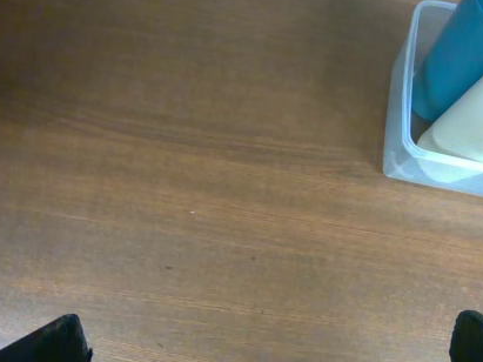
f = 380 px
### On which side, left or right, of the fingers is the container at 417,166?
Right, judging by the image.

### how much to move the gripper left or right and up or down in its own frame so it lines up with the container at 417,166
Move 14.8 centimetres to the right and 7.1 centimetres down.

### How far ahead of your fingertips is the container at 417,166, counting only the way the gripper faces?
29.6 centimetres or so.

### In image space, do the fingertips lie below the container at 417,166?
Yes.

